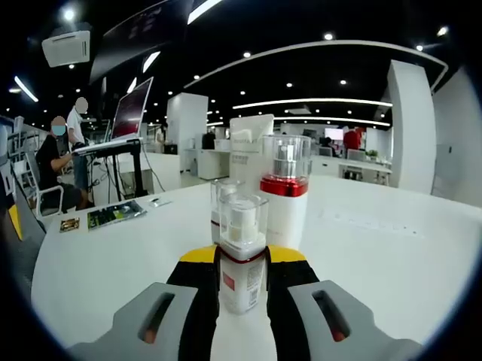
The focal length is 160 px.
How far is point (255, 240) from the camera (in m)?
0.096
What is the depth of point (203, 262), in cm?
8.2
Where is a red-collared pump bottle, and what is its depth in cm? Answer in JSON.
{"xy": [283, 186], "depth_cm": 11.9}
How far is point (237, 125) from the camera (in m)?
0.166
